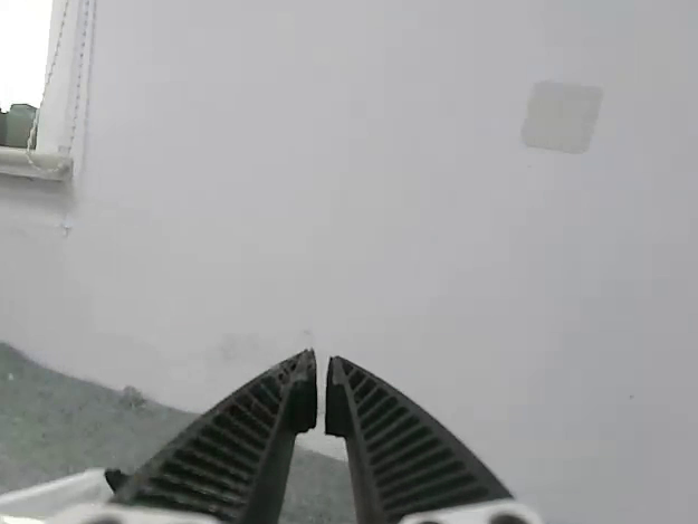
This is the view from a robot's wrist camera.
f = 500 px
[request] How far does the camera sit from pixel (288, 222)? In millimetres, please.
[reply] 563 millimetres
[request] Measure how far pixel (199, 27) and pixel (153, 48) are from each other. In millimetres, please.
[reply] 68 millimetres
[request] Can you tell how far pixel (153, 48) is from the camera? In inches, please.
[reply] 23.9 inches
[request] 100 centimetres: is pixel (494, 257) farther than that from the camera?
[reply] no
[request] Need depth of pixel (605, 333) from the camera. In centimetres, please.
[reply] 46.0 centimetres
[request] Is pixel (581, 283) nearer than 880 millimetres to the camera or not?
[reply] yes
